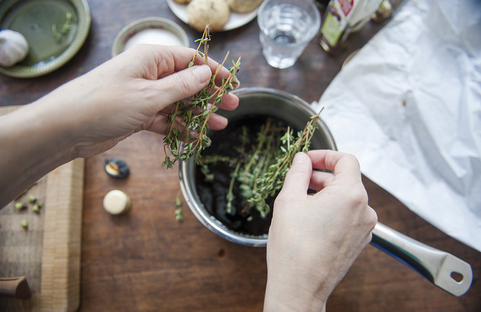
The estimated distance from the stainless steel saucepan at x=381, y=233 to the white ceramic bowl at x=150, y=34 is 396 mm.
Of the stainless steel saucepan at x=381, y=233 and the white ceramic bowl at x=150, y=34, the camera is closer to the stainless steel saucepan.
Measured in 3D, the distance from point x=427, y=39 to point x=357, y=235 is 309 mm.
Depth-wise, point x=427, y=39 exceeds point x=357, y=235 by 151 mm.
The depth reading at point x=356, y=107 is 445 mm.
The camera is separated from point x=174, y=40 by 475 mm.
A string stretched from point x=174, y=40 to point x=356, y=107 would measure 274 mm.
